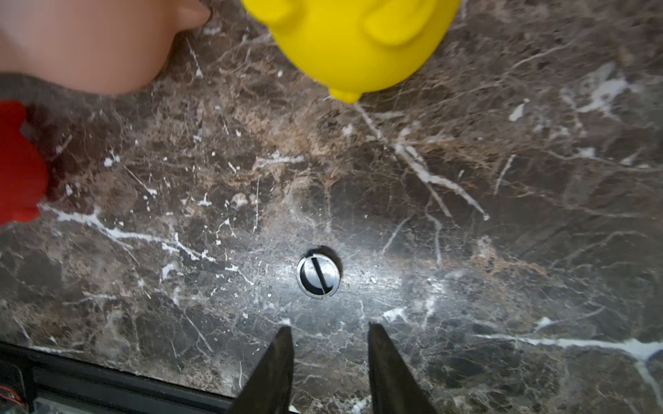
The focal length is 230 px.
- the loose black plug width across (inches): 1.6
